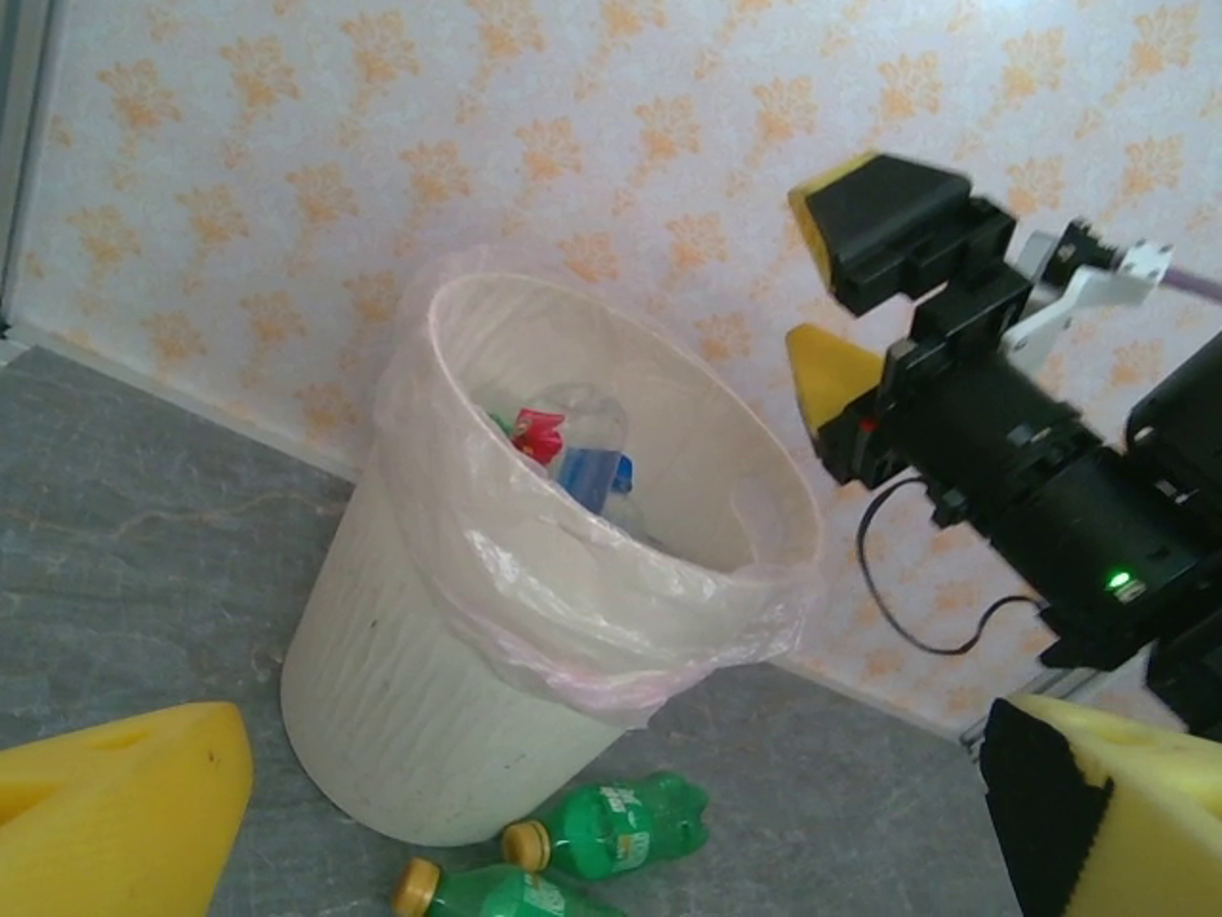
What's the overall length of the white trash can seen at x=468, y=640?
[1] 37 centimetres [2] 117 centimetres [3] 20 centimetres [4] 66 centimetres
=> 1
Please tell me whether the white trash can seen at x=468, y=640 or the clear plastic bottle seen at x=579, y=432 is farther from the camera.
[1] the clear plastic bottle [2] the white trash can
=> 1
